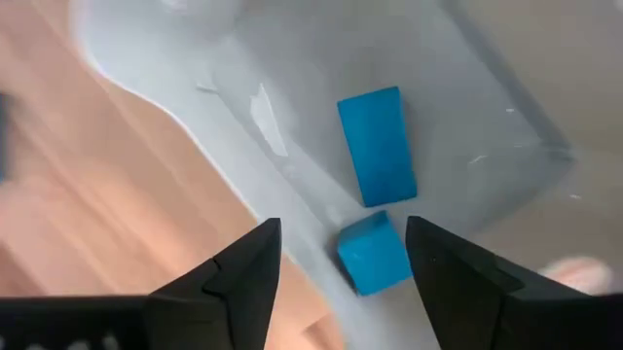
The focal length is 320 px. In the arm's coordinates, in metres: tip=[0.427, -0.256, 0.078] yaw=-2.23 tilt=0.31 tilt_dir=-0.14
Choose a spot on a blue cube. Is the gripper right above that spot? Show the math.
Blue cube: at (373, 257)
Where the gripper would land: (356, 195)
Error right in the picture ≈ 0.010 m
Error up in the picture ≈ -0.025 m
Picture right, in the arm's axes = (cos(yaw), sin(yaw)) = (cos(-2.23), sin(-2.23)) = (-0.612, -0.790)
Picture up, in the arm's axes = (-sin(yaw), cos(yaw)) = (0.790, -0.612)
Move = error right × picture right + error up × picture up = 0.010 × (-0.612, -0.790) + (-0.025) × (0.790, -0.612) = (-0.026, 0.007) m
New position = tip + move = (0.427, -0.256) + (-0.026, 0.007) = (0.401, -0.249) m
Distance to move = √((-0.026)² + 0.007²) = 0.027 m
Lined up (within 0.02 m)? 0.027 ≥ 0.02, so no
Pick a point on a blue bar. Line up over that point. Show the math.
Blue bar: at (378, 146)
Where the gripper would land: (356, 195)
Error right in the picture ≈ 0.012 m
Error up in the picture ≈ 0.029 m
Picture right, in the arm's axes = (cos(yaw), sin(yaw)) = (cos(-2.23), sin(-2.23)) = (-0.612, -0.790)
Picture up, in the arm's axes = (-sin(yaw), cos(yaw)) = (0.790, -0.612)
Move = error right × picture right + error up × picture up = 0.012 × (-0.612, -0.790) + 0.029 × (0.790, -0.612) = (0.016, -0.027) m
New position = tip + move = (0.427, -0.256) + (0.016, -0.027) = (0.443, -0.283) m
Distance to move = √(0.016² + (-0.027)²) = 0.031 m
Lined up already (within 0.02 m)? 0.031 ≥ 0.02, so no
